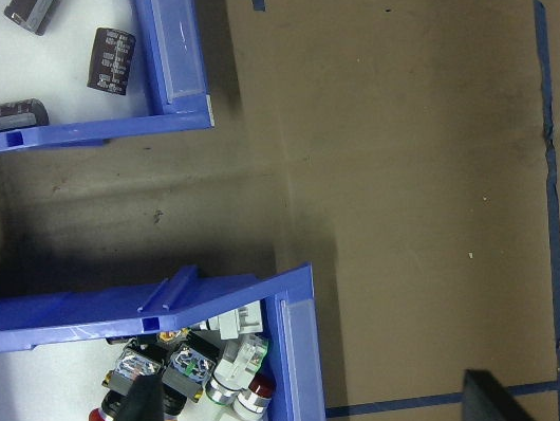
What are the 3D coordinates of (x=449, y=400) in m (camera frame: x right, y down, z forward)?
(0.158, 0.176, 0.456)

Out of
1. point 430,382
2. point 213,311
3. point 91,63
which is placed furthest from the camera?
point 430,382

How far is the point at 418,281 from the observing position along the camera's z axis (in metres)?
0.44

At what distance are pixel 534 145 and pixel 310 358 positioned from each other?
0.26 metres

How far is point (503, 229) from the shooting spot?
1.416ft

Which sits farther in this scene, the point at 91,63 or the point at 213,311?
the point at 91,63

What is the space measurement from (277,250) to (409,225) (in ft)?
0.39

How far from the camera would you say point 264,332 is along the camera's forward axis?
1.322 feet

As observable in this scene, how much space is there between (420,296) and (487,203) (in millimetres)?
101

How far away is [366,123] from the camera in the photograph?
41.6 cm

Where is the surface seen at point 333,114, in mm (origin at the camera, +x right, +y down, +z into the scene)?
(45, -81, 415)

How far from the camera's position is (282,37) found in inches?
15.96

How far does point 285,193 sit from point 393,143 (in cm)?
10.2

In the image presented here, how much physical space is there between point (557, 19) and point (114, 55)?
36.1 cm

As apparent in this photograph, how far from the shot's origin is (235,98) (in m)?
0.41

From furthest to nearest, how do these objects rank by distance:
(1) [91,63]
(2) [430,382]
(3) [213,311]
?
1. (2) [430,382]
2. (1) [91,63]
3. (3) [213,311]

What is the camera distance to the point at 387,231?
431 millimetres

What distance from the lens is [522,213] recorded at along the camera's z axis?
0.43 m

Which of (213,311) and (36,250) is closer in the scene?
(213,311)

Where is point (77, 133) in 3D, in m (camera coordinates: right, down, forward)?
(-0.127, -0.048, 0.306)

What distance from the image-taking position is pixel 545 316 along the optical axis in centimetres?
44.5

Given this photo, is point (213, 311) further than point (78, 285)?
No

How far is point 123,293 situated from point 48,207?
105 mm
